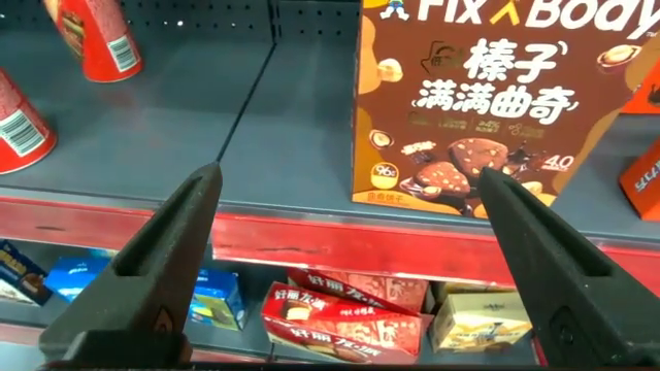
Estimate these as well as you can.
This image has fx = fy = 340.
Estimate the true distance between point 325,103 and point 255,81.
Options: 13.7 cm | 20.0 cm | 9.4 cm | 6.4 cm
9.4 cm
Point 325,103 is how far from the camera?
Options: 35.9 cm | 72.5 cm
35.9 cm
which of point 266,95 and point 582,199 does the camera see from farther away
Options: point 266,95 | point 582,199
point 266,95
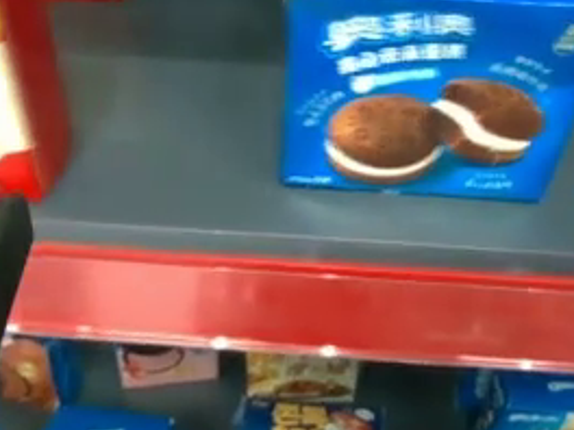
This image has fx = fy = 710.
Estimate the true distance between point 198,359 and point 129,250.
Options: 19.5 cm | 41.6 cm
41.6 cm
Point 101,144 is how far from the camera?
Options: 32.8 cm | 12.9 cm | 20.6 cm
32.8 cm
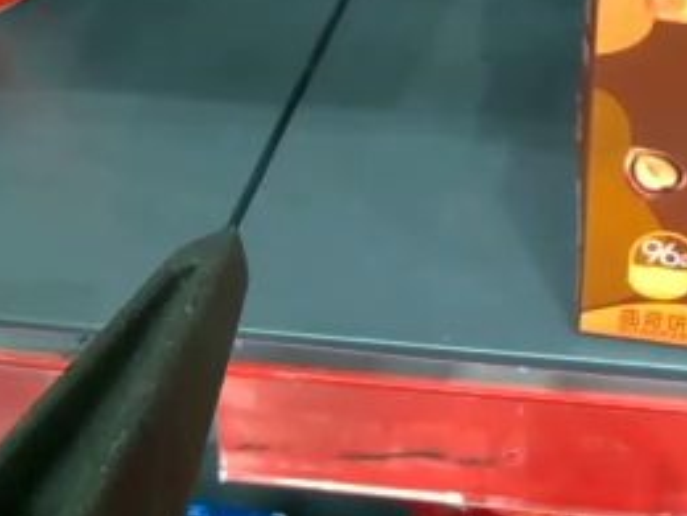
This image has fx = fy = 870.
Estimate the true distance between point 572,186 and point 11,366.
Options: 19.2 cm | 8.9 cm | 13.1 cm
19.2 cm
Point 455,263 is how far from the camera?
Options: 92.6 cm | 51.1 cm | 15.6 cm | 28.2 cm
28.2 cm
